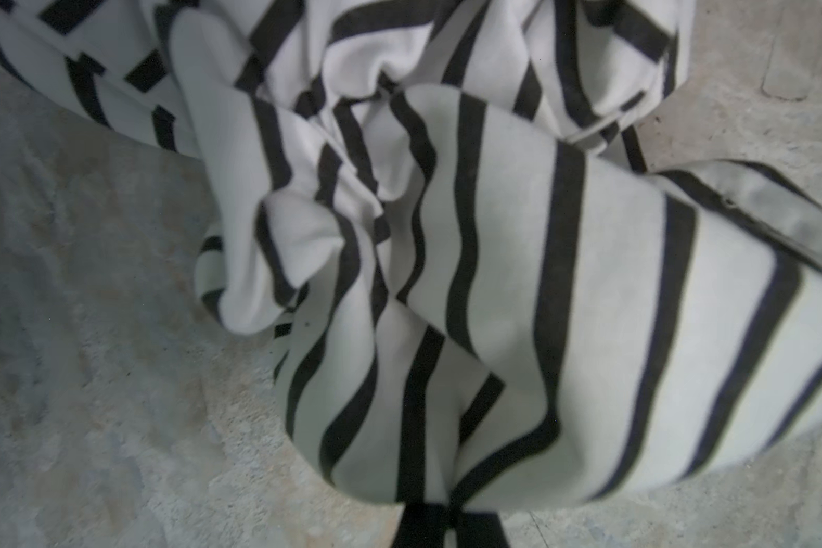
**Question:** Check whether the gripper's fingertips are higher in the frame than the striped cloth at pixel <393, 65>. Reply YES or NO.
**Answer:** NO

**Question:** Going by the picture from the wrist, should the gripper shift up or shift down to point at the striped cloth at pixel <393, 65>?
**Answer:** up

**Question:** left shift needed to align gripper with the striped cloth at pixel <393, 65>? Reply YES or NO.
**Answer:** YES

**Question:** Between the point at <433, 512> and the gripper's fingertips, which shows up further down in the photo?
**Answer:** the point at <433, 512>

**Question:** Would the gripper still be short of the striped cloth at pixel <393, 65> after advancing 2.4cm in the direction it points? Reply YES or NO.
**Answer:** YES

